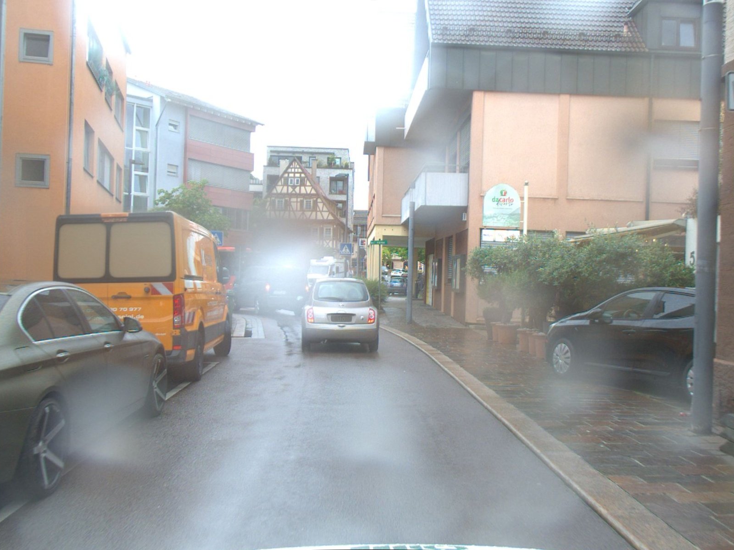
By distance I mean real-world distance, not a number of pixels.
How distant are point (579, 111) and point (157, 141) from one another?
35.4 metres

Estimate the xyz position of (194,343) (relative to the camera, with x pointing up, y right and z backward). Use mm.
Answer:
(-885, -2344, -10077)

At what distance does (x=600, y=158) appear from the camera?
77.7 ft

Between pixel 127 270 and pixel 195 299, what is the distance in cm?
107

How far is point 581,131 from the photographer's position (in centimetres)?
2367

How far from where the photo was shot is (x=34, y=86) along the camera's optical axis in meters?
17.6

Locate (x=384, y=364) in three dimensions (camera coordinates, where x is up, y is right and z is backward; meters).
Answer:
(-1.53, 0.31, -13.30)

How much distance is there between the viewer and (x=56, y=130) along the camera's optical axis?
1773cm

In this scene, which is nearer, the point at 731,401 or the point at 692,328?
the point at 692,328

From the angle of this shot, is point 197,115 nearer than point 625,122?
No

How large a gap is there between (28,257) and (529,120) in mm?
15169

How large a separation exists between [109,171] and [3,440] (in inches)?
954

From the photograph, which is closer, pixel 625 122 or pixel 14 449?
pixel 14 449

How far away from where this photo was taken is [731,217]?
773 centimetres

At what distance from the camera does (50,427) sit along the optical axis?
16.9 feet

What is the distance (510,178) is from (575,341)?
515 inches

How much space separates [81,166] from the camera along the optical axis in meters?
20.1

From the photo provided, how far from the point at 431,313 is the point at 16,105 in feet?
55.2

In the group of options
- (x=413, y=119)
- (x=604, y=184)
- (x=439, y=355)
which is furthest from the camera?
(x=413, y=119)

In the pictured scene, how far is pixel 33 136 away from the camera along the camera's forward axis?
17.6m

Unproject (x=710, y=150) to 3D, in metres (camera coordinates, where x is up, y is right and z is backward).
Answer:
(1.23, 3.54, -7.61)

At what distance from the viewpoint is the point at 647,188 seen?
76.7 ft

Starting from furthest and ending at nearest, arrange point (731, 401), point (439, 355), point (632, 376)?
point (439, 355)
point (632, 376)
point (731, 401)
